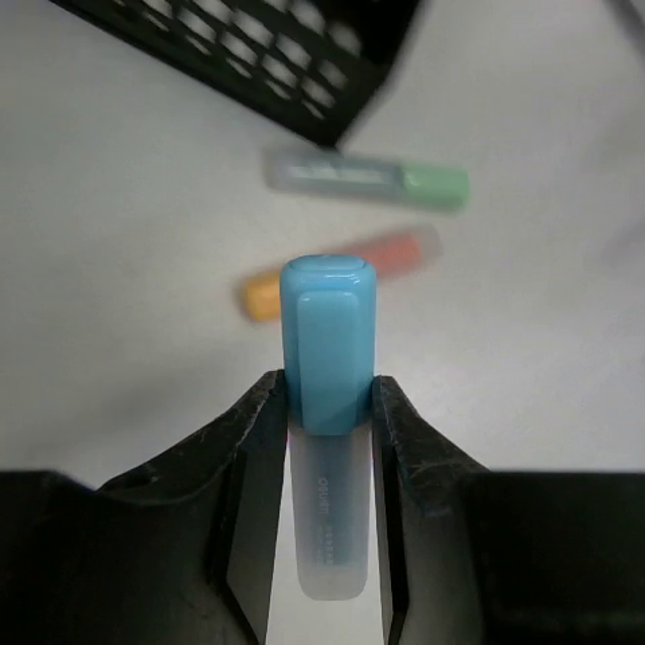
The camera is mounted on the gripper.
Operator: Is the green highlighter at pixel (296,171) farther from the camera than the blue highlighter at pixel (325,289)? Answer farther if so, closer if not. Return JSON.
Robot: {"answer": "farther"}
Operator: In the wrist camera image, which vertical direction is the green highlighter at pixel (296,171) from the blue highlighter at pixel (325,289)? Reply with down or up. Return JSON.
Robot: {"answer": "up"}
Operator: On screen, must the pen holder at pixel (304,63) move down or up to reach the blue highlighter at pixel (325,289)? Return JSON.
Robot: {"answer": "down"}
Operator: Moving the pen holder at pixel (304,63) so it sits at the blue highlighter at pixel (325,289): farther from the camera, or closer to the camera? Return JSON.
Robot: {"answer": "closer"}
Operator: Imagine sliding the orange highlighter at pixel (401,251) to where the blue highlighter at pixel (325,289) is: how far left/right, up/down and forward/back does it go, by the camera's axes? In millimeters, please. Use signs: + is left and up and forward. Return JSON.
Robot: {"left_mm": 36, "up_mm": -37, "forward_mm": -196}
